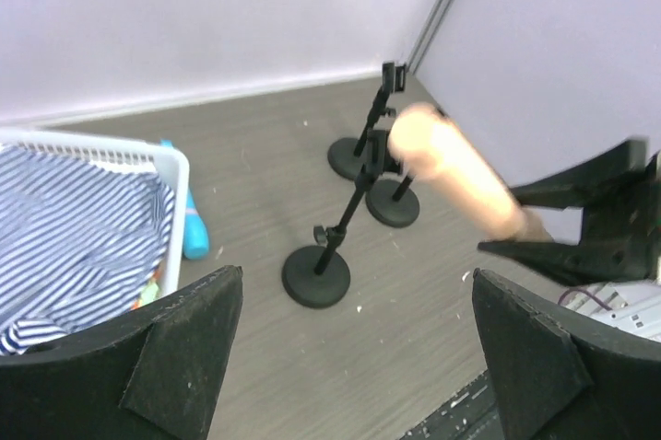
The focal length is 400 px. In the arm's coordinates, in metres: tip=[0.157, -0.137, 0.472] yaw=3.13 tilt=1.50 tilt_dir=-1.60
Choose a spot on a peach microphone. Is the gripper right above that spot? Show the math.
Peach microphone: pixel (430, 144)
Where the gripper would land: (249, 439)
Gap right in the picture ≈ 0.031 m
Gap up in the picture ≈ 0.066 m
Picture right, in the arm's axes = (cos(yaw), sin(yaw)) = (cos(3.13), sin(3.13)) = (-1.000, 0.012)
Picture up, in the arm's axes = (-sin(yaw), cos(yaw)) = (-0.012, -1.000)
Move = gap right × picture right + gap up × picture up = 0.031 × (-1.000, 0.012) + 0.066 × (-0.012, -1.000) = (-0.032, -0.066) m
Goal = tip + move = (0.157, -0.137) + (-0.032, -0.066) = (0.125, -0.203) m
Length of the move = √((-0.032)² + (-0.066)²) = 0.073 m
Lined up (within 0.02 m)? 0.073 ≥ 0.02, so no
